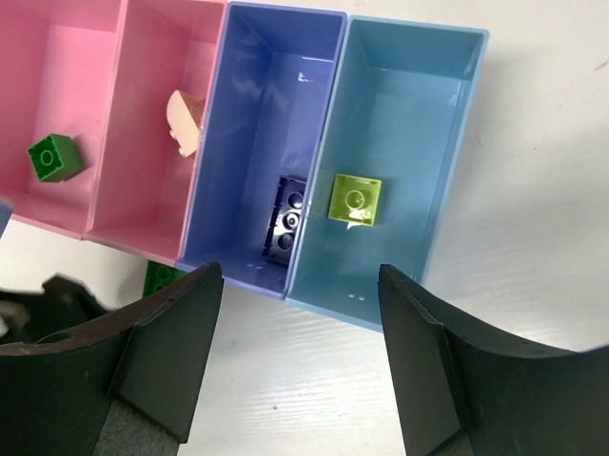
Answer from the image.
<question>Which one is more in the foreground, pixel [199, 156] or pixel [470, 322]?</question>
<answer>Pixel [470, 322].</answer>
<question>Give me the depth of pixel [282, 321]. In inches, please.</question>
<answer>About 11.7 inches.</answer>
<question>what depth is the blue bin located at [276, 142] at
In inches, please.</question>
<answer>About 11.4 inches.</answer>
<question>What distance separates pixel [387, 424] from the camera? In inches, please.</question>
<answer>About 11.0 inches.</answer>
<question>Distance, the blue bin located at [276, 142] to pixel [282, 321]? In inches, please.</question>
<answer>About 5.6 inches.</answer>
<question>Checking: how far is pixel [299, 299] from my camera right now? In inches, please.</question>
<answer>About 8.6 inches.</answer>
<question>What is the true 3D distance from pixel [199, 156] to pixel [299, 299]? In inches, please.</question>
<answer>About 4.2 inches.</answer>
<question>Depth to pixel [299, 59], please. In inches, please.</question>
<answer>About 11.1 inches.</answer>
